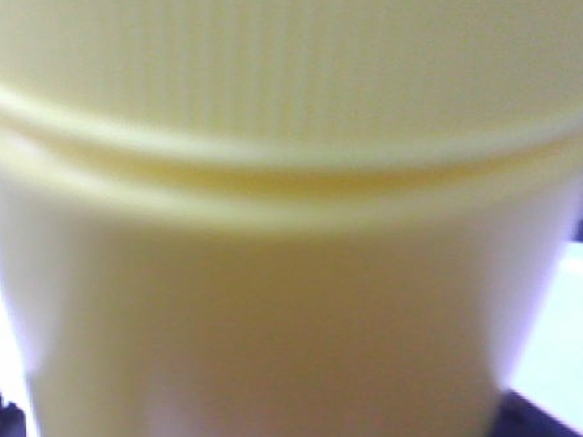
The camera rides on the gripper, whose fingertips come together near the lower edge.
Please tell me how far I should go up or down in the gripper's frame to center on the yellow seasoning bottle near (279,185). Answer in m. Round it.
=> 0.04 meters up
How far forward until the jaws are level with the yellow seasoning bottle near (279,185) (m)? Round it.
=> roughly 0.01 meters
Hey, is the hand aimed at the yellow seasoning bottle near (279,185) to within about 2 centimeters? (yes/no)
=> no
